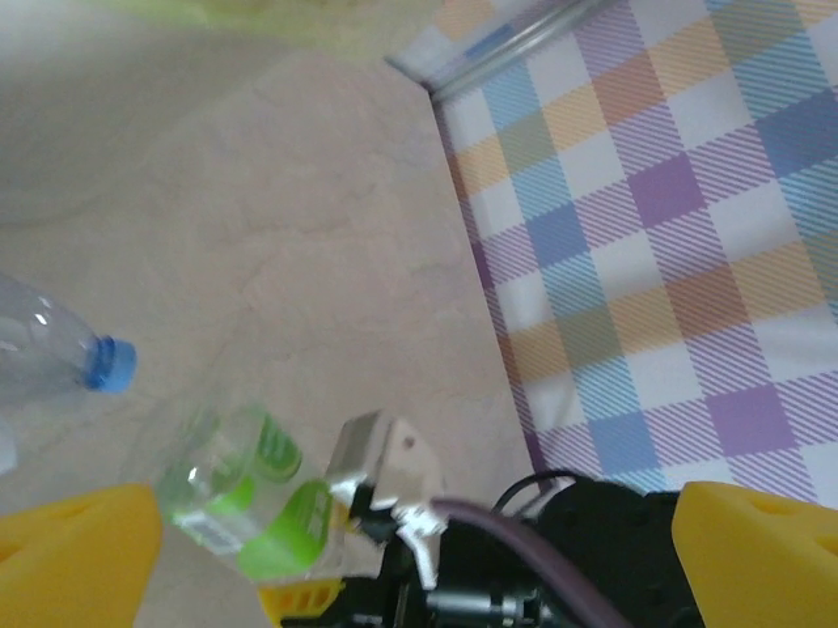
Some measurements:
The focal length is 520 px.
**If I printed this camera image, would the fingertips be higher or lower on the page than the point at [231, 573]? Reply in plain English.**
The fingertips are higher in the camera image.

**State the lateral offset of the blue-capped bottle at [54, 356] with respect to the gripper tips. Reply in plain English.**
Lining my fingers up with the blue-capped bottle at [54, 356] takes a sideways move of 18.8 cm left.

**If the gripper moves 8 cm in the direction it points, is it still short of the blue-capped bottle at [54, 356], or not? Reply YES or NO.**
YES.

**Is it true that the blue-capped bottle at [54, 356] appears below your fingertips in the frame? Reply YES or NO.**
NO.

